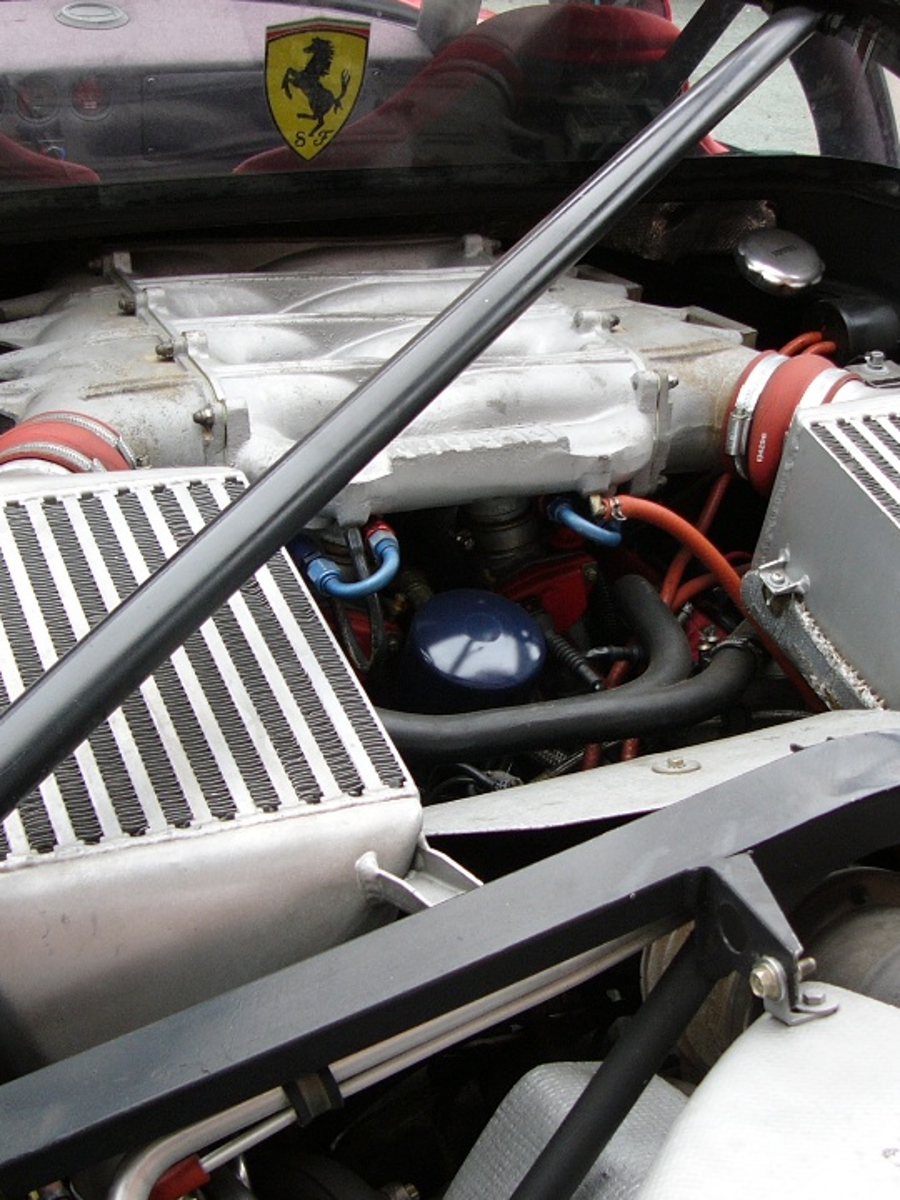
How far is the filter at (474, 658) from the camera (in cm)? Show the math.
Edge pixels: (403, 652), (547, 652)
Real size ≈ 10.2 cm
Size in the image = 547 − 403 = 144 px
Focal length ≈ 1770 px
Distance from the camera = focal length × real size / size in the image = 1770 × 10.2 / 144 = 125.4 cm
